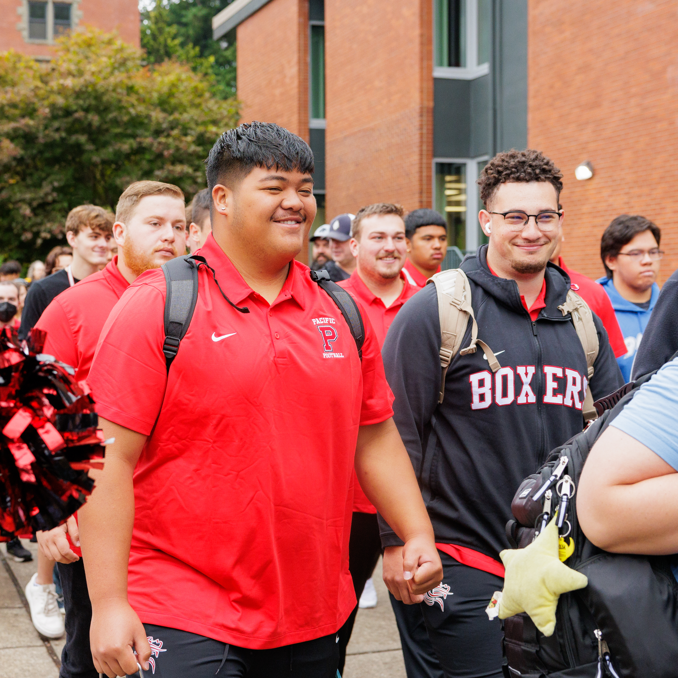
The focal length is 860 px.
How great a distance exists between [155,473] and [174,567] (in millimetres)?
273

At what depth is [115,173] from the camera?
23.1 meters

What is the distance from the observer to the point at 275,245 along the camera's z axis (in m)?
2.61

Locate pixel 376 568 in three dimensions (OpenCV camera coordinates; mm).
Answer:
(307, 1879, 7066)

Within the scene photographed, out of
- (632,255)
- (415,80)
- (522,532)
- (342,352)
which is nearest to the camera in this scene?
(522,532)

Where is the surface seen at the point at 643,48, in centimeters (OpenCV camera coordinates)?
(452, -431, 1278)

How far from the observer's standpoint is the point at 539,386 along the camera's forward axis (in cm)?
330

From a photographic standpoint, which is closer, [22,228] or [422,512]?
[422,512]

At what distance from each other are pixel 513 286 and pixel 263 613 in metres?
1.63

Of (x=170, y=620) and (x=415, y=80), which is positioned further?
(x=415, y=80)

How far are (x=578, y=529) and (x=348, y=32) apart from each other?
20.0 metres

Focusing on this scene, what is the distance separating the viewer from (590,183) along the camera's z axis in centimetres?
1396

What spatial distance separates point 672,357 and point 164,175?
21502 millimetres

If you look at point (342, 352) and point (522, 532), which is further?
point (342, 352)

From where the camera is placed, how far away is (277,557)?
248 centimetres

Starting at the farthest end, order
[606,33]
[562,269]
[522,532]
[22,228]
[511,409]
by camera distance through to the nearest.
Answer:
[22,228], [606,33], [562,269], [511,409], [522,532]

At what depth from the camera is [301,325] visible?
2625 millimetres

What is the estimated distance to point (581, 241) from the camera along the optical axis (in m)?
14.2

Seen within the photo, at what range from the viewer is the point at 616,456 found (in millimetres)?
1851

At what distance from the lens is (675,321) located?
2285 mm

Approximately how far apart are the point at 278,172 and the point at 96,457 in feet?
4.16

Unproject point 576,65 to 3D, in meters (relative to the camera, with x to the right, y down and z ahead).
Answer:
(3.88, -4.46, 14.05)

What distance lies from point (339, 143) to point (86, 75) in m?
6.83
